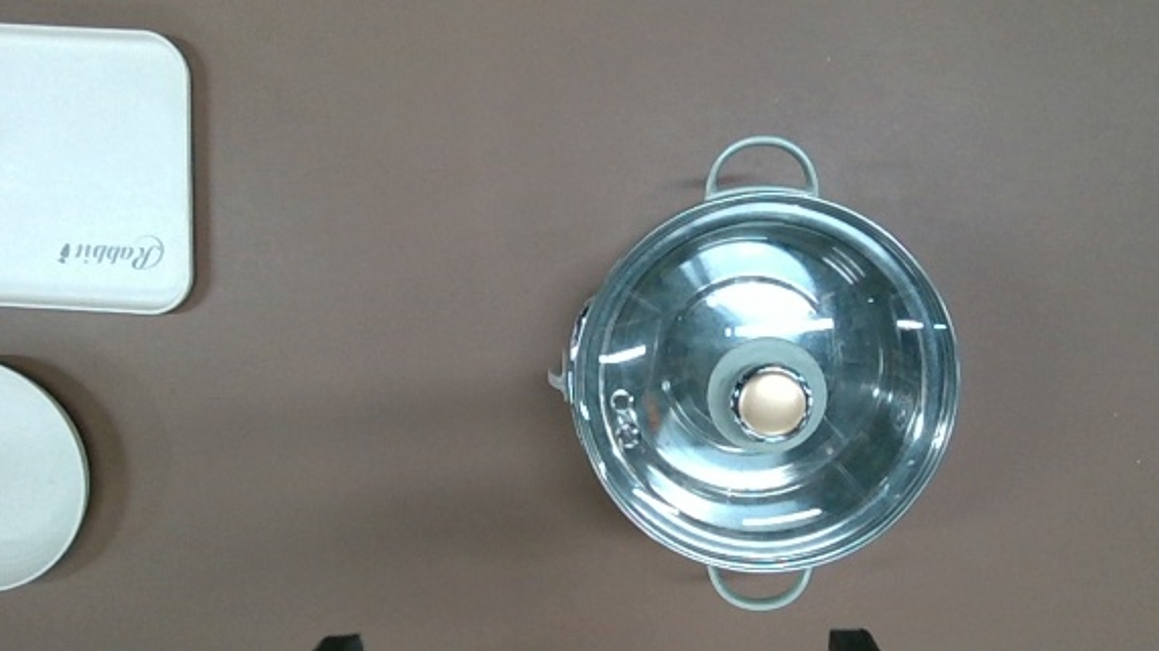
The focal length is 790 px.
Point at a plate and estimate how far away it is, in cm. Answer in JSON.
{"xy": [43, 479], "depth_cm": 64.8}
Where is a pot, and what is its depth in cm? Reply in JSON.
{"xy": [756, 378], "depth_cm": 46.2}
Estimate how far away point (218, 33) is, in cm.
60.9
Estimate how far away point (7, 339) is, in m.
0.648
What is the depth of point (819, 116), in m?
0.599
